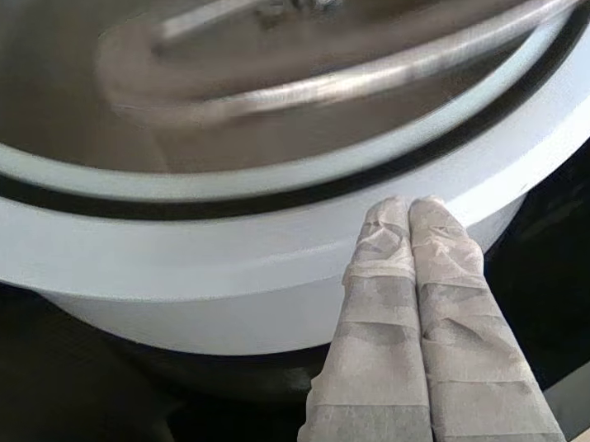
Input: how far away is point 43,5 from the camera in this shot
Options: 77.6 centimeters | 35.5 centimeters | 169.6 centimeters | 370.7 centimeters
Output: 35.5 centimeters
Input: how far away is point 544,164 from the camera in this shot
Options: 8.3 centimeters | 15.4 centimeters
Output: 15.4 centimeters
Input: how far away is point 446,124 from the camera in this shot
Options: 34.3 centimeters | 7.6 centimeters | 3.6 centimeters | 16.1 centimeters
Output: 16.1 centimeters
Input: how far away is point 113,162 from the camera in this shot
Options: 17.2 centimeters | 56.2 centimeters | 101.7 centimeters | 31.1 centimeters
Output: 31.1 centimeters
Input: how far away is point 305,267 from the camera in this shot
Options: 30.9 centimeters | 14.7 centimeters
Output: 14.7 centimeters
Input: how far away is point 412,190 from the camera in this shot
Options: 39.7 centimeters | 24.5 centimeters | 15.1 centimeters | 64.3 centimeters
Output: 15.1 centimeters
